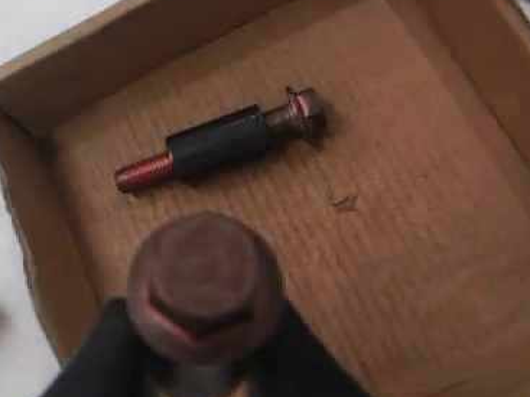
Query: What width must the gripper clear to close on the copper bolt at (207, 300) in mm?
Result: 19 millimeters
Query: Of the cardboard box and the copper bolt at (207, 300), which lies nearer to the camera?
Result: The copper bolt
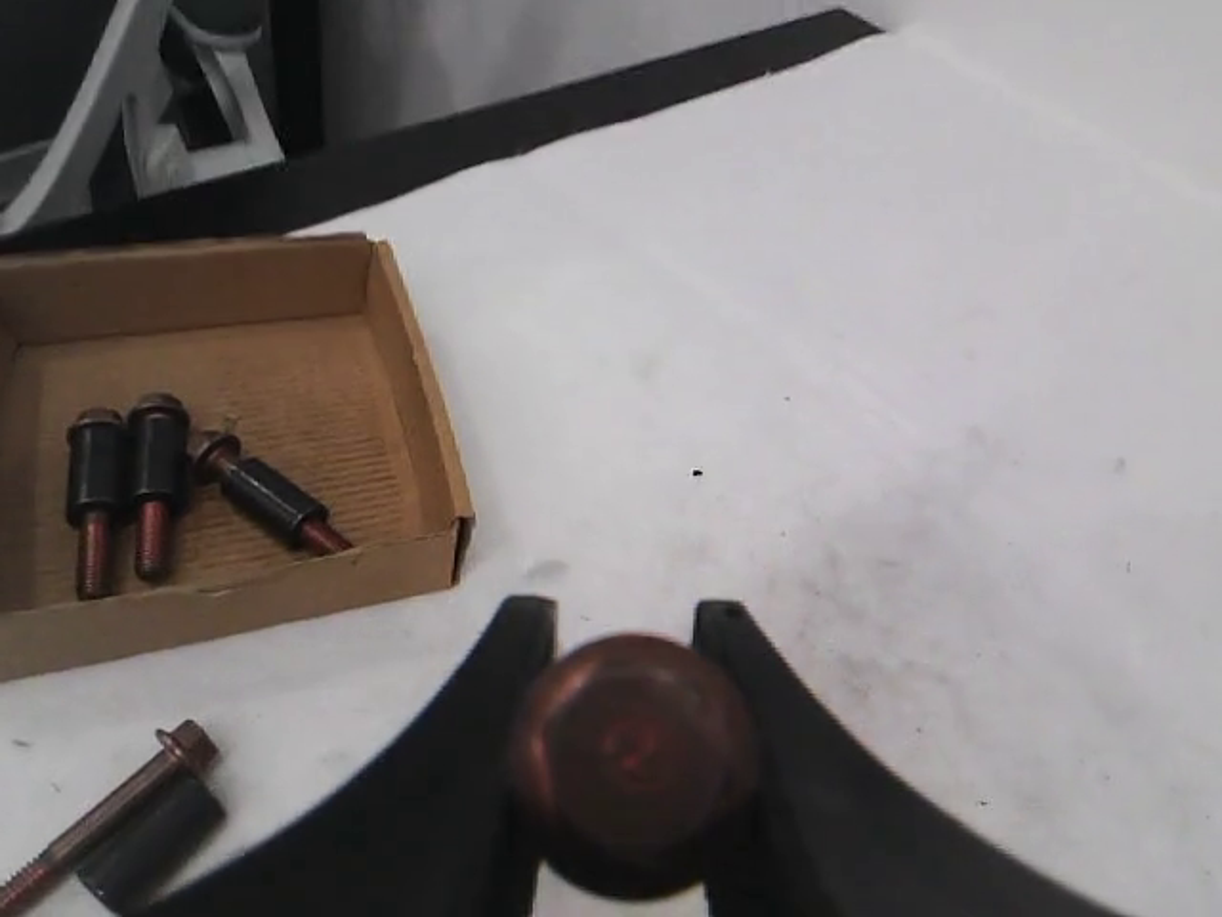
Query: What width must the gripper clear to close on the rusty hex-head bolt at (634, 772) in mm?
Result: 20 millimeters
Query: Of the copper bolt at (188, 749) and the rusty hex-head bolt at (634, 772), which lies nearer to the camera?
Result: The rusty hex-head bolt
